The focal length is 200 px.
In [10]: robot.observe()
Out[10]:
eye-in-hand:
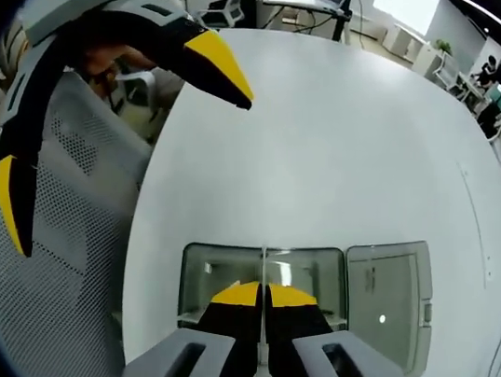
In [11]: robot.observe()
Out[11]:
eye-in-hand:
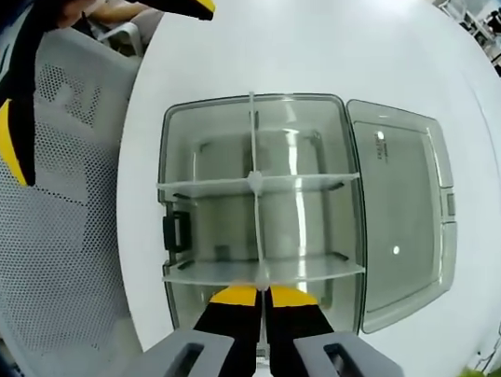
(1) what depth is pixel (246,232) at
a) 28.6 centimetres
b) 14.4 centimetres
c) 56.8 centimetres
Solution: b) 14.4 centimetres
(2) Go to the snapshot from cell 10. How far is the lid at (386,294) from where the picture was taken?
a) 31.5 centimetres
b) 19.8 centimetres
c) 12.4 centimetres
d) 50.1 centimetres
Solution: c) 12.4 centimetres
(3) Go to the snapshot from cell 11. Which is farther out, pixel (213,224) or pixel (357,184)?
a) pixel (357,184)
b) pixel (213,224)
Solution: b) pixel (213,224)
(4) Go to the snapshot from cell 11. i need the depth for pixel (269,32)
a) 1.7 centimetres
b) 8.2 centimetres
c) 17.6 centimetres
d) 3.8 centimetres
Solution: c) 17.6 centimetres
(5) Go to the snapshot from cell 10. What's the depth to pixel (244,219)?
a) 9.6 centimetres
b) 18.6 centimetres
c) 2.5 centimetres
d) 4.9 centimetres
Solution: b) 18.6 centimetres
